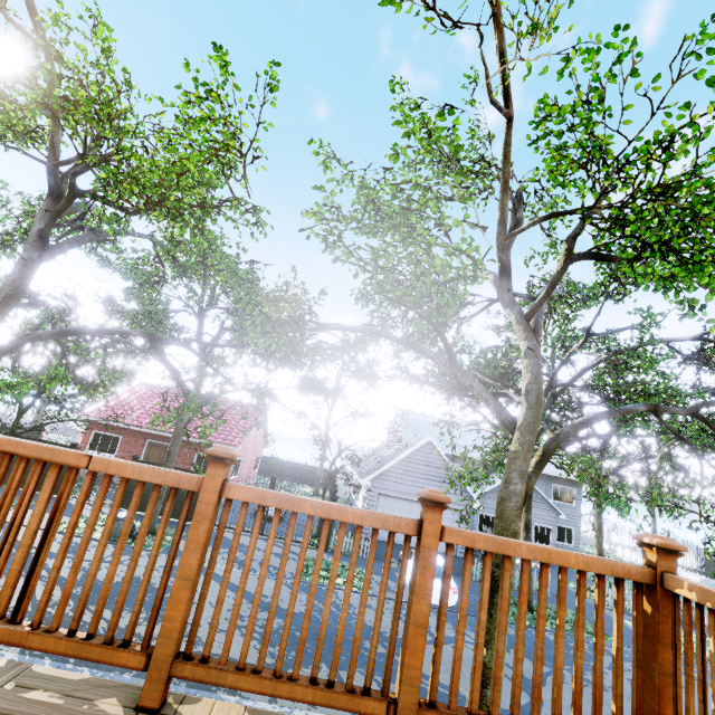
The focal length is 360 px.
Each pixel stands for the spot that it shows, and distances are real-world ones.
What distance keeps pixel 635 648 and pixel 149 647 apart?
89.9 inches

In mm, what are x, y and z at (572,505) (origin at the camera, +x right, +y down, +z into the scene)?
(17342, 11937, 28828)

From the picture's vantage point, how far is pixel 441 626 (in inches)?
66.5

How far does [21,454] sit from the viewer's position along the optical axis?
5.68 ft

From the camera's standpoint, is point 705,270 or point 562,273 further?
point 562,273

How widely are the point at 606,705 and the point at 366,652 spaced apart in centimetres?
660

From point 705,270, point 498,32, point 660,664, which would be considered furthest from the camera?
point 498,32

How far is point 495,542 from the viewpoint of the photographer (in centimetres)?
177

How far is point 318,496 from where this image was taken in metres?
34.2

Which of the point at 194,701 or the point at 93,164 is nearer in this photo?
the point at 194,701

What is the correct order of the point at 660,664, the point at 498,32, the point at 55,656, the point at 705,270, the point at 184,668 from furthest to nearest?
the point at 55,656, the point at 498,32, the point at 705,270, the point at 660,664, the point at 184,668

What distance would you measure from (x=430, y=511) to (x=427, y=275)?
530 centimetres

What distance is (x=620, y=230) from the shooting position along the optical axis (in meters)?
7.39

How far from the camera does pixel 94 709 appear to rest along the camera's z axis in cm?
147

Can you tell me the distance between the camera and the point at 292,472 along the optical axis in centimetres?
4056

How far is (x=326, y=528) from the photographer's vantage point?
1.76m

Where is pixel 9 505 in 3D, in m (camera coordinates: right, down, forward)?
(-1.66, 0.71, 1.71)

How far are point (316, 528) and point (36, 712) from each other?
60.5 ft

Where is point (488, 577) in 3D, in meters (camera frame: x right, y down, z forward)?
(0.64, 1.08, 1.75)

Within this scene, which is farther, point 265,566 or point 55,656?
point 55,656

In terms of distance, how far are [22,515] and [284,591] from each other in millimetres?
13361

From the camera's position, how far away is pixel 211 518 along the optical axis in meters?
1.71

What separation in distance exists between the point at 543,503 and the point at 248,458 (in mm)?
22410
